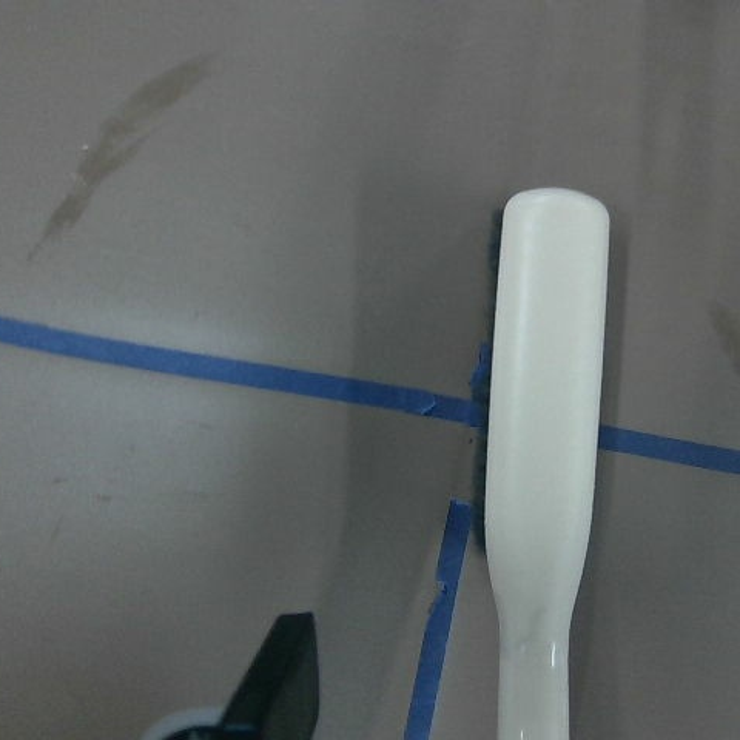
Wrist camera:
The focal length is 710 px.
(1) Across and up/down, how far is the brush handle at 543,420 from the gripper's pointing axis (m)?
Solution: 0.011 meters to the right; 0.031 meters up
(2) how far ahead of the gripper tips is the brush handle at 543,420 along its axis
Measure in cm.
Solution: 8.9 centimeters
